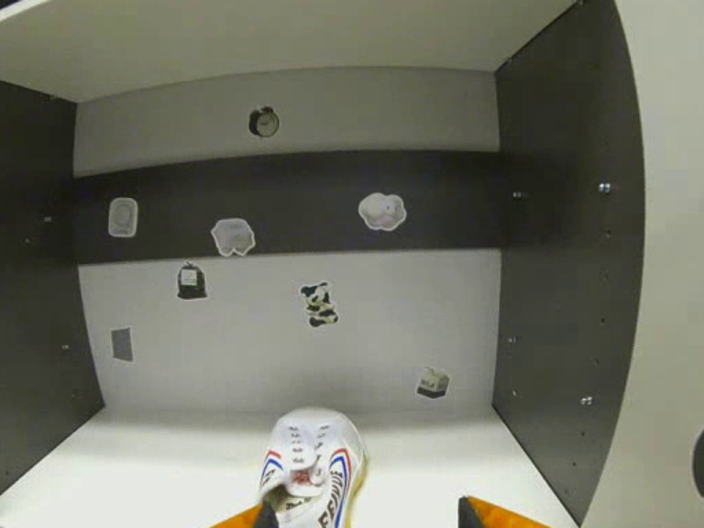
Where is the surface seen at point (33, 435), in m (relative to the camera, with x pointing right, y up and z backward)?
(-0.340, -0.194, -0.336)

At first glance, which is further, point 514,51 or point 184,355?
point 184,355

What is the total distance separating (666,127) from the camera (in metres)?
0.151

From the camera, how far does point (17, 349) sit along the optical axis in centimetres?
34.0

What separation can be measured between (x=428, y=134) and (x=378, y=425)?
373 millimetres

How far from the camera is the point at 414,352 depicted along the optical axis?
489 millimetres

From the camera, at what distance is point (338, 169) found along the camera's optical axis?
46.1 cm

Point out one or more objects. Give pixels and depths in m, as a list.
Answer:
- shoe cabinet (564, 249): 0.307 m
- back panel (303, 332): 0.484 m

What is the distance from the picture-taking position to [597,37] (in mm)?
209

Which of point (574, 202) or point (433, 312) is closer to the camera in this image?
point (574, 202)

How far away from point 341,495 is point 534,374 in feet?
0.704

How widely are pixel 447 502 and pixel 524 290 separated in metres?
0.234

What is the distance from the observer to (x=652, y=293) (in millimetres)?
173

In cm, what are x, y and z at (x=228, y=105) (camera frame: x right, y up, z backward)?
(-13.8, 20.5, -45.0)

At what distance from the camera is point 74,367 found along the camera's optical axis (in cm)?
43.9

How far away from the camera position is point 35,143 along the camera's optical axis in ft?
1.224

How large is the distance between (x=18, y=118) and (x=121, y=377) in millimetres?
379

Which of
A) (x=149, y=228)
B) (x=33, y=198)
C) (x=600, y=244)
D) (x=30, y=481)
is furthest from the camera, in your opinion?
(x=149, y=228)
